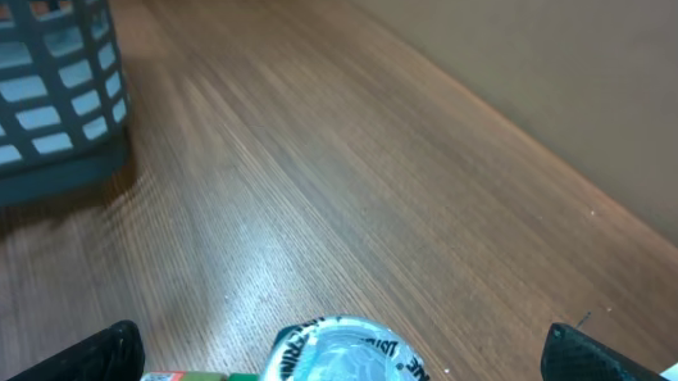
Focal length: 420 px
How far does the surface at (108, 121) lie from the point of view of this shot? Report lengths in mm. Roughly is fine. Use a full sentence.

The camera sees the surface at (108, 121) at a depth of 304 mm.

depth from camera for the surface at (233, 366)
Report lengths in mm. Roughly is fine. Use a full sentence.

The surface at (233, 366) lies at roughly 243 mm from the camera.

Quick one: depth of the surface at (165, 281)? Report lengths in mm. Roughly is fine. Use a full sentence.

Seen from the camera, the surface at (165, 281) lies at a depth of 278 mm.

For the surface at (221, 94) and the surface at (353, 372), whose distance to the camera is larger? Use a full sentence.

Of the surface at (221, 94) and the surface at (353, 372), the one with the larger depth is the surface at (221, 94).

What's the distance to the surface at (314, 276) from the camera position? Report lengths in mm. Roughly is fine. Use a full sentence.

The surface at (314, 276) is at a depth of 290 mm.

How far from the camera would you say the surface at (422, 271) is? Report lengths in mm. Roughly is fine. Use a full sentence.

Along the camera's viewing axis, the surface at (422, 271) is 300 mm out.

